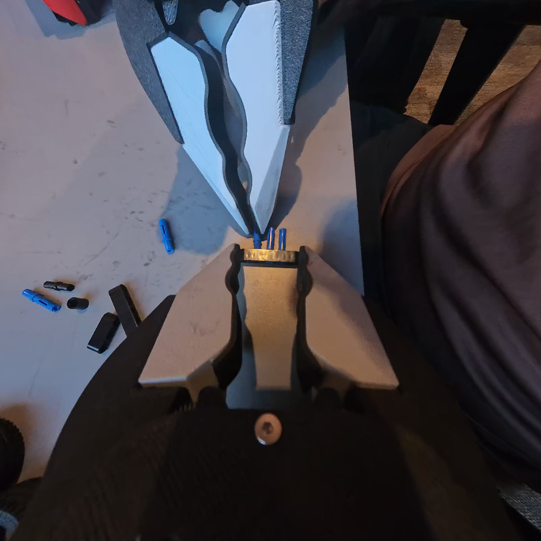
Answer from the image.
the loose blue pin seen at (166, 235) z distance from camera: 0.153 meters
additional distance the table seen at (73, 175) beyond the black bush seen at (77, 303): 0.030 meters
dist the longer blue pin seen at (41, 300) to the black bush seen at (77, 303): 0.025 meters
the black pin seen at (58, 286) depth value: 0.145 meters
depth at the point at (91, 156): 0.174 meters
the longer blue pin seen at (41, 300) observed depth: 0.143 meters
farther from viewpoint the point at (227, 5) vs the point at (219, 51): The point at (219, 51)
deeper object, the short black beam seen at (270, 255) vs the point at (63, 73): The point at (63, 73)
